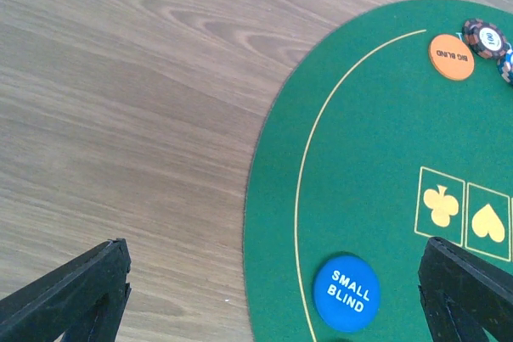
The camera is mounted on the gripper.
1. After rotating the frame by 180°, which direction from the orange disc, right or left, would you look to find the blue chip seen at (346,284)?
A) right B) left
A
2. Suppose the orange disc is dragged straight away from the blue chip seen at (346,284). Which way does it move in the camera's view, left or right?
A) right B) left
A
